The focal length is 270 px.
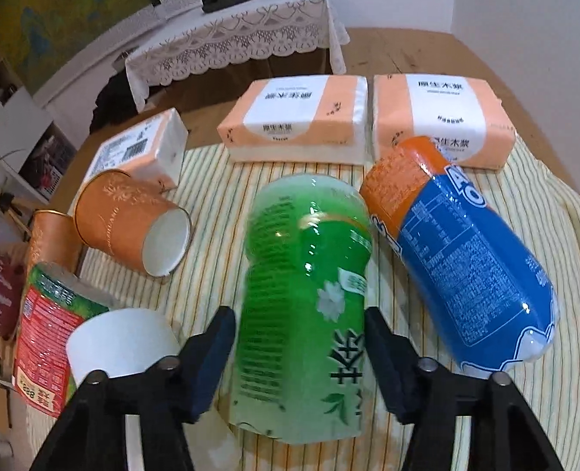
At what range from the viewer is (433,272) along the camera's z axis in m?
0.11

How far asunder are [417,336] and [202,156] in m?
0.24

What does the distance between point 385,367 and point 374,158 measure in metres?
0.16

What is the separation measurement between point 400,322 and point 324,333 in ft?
0.24

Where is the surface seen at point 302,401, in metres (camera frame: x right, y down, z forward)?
(0.004, 0.059, 0.082)

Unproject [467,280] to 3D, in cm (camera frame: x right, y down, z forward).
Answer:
(7.5, 1.9, 9.3)

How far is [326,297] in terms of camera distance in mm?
102

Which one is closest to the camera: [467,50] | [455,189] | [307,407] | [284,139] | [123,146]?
[307,407]

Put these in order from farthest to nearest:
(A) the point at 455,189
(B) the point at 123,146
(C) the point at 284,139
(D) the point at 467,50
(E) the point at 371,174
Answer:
(D) the point at 467,50 → (B) the point at 123,146 → (C) the point at 284,139 → (E) the point at 371,174 → (A) the point at 455,189

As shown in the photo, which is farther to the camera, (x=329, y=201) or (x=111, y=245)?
(x=111, y=245)

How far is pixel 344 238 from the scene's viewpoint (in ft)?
0.37

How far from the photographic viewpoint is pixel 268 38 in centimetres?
64.7

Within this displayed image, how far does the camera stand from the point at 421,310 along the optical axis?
14.4 cm

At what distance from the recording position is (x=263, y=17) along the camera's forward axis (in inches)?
22.82

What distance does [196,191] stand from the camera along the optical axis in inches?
9.01

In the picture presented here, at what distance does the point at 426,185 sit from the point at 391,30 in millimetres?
1496

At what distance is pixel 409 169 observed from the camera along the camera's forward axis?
12.0 centimetres

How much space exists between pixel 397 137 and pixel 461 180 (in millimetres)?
74

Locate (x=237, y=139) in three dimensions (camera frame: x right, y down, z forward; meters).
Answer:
(-0.042, -0.077, 0.200)

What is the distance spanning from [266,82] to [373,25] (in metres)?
1.41

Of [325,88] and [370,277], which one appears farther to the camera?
[325,88]

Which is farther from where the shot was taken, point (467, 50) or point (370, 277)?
point (467, 50)

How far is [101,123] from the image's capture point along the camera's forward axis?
1115mm
